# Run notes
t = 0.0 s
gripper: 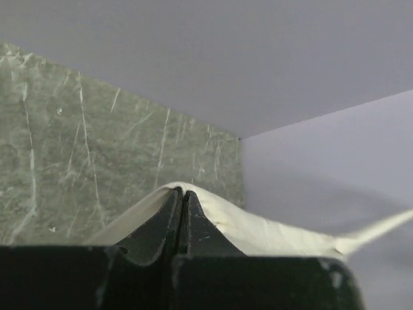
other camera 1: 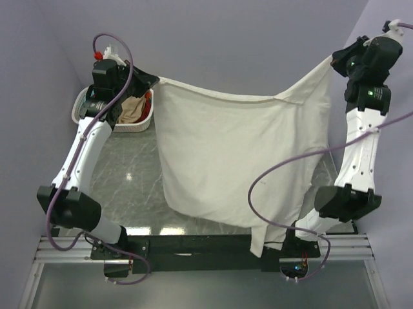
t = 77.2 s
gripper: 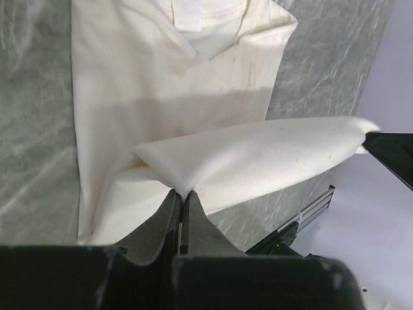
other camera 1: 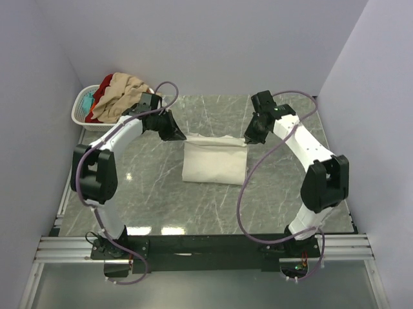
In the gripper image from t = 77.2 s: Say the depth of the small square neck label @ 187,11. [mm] The small square neck label @ 187,11 appears at a camera distance of 260 millimeters.
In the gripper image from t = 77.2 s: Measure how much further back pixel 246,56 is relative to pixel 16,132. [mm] The depth of pixel 246,56 exceeds that of pixel 16,132 by 135 millimeters.
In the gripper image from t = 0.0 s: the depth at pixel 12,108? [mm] Pixel 12,108 lies at roughly 443 millimeters from the camera.
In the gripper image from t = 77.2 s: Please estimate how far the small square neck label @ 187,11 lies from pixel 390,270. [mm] The 3D distance between the small square neck label @ 187,11 and pixel 390,270 comes to 825 millimeters.
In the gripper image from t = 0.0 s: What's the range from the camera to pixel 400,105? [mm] Pixel 400,105 has a depth from the camera of 761 millimeters.
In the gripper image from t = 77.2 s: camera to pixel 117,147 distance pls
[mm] The range from the camera to pixel 117,147 is 266 millimeters.
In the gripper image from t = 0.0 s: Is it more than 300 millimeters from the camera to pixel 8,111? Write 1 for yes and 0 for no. 1
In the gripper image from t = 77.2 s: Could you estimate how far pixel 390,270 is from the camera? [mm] Along the camera's viewing axis, pixel 390,270 is 770 millimeters out.
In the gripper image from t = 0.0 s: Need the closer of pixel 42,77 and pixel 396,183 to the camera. Between pixel 42,77 and pixel 396,183, the one more in the foreground is pixel 42,77.
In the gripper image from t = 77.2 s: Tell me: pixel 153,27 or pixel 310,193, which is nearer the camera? Looking at pixel 153,27 and pixel 310,193, what sits nearer the lens is pixel 153,27.
